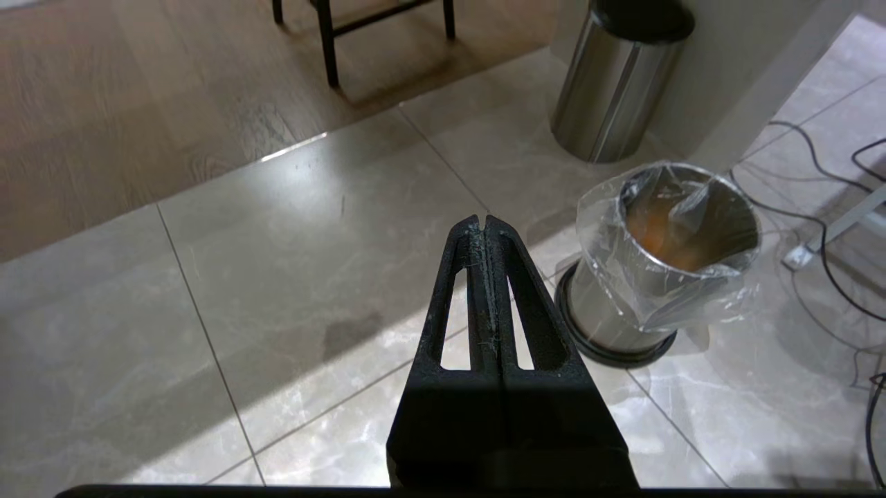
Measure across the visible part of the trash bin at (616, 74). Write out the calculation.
True size ≈ 19.6 cm
Opposite edges: (574, 55), (659, 94)
Apparent size = √((659 - 574)² + (94 - 55)²) = 94 px
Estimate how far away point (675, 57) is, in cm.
87.3
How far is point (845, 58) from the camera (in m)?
1.34
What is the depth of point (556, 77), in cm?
127.1
